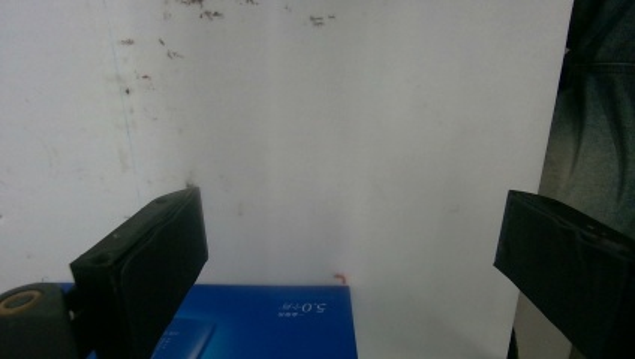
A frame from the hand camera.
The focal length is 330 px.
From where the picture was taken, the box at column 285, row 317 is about 22.3 cm away.
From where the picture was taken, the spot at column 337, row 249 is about 25.2 cm away.
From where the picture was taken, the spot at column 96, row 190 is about 24.2 cm away.
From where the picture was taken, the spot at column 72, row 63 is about 21.7 cm away.
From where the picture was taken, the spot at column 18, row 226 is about 25.1 cm away.
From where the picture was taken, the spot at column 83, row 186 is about 24.1 cm away.
